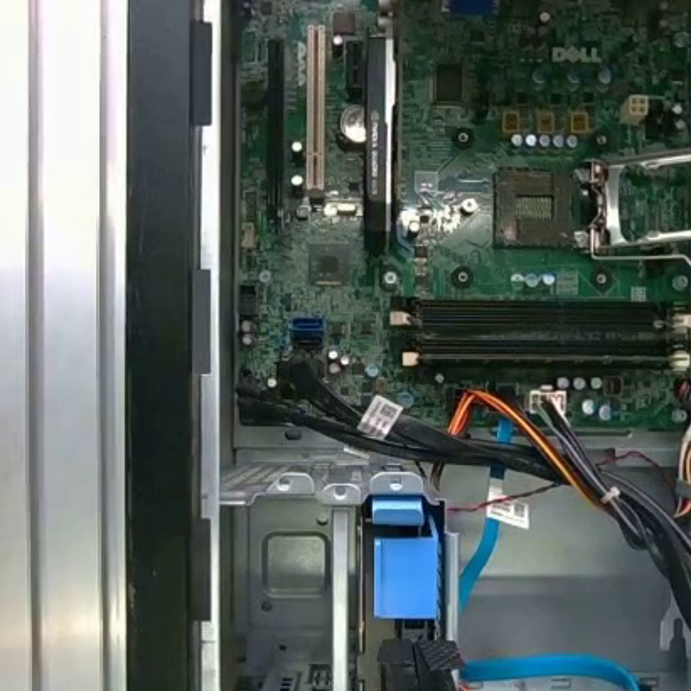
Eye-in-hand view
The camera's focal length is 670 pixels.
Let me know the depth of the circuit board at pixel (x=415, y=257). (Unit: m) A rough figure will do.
0.36 m.
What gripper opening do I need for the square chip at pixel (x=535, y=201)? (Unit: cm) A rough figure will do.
4 cm.
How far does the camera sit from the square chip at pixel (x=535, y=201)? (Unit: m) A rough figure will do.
0.36 m.
